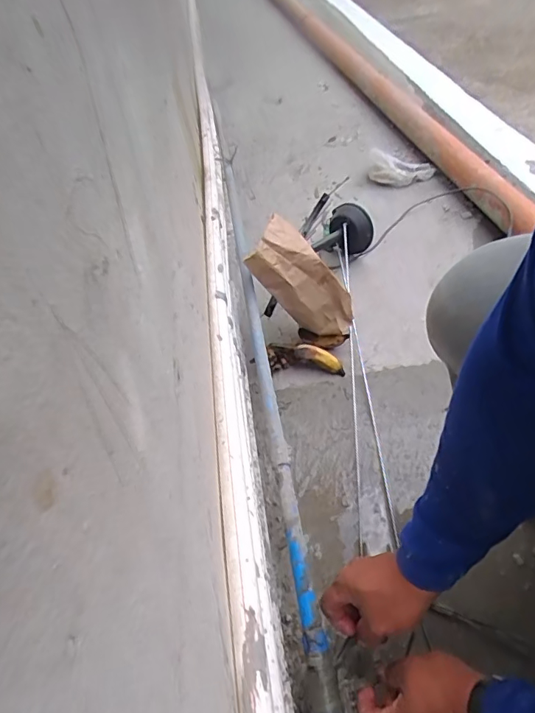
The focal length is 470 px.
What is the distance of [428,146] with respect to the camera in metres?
1.379

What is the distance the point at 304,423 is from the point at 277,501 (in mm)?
153

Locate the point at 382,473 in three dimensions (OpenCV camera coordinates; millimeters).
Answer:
(181, 183, 741)

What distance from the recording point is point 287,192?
1.370m

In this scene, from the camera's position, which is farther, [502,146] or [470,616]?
[502,146]

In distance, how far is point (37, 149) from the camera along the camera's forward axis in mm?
138

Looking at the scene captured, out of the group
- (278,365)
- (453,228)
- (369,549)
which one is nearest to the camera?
(369,549)

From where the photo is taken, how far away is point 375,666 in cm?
57.1

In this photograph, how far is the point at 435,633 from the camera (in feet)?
1.951

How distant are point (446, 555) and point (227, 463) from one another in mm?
223

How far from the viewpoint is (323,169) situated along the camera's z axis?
1469mm

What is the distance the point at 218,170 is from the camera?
113.2 cm

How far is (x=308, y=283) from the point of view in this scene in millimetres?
853

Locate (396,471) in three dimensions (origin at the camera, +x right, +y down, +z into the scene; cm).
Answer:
(20.2, 18.1, 74.2)

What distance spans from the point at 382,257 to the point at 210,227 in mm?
503

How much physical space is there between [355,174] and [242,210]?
1.362 feet

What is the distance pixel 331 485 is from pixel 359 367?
249 millimetres

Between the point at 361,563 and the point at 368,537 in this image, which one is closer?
the point at 361,563

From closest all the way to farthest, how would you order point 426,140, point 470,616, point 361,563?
point 361,563 → point 470,616 → point 426,140

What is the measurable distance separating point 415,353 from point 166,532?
0.758m

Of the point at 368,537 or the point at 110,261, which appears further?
the point at 368,537

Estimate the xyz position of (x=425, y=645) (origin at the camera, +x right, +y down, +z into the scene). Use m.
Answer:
(0.193, 0.354, 0.577)

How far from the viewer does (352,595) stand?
49.7cm
